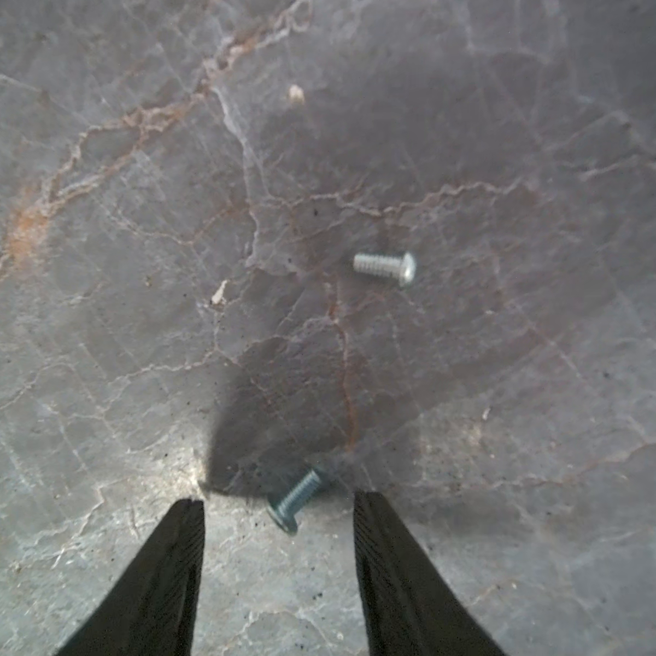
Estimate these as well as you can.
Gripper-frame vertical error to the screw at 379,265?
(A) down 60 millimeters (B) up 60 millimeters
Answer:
B
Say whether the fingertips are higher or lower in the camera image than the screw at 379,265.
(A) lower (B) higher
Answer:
A
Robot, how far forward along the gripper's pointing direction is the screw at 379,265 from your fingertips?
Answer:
19 millimeters.
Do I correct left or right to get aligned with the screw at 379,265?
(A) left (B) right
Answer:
B
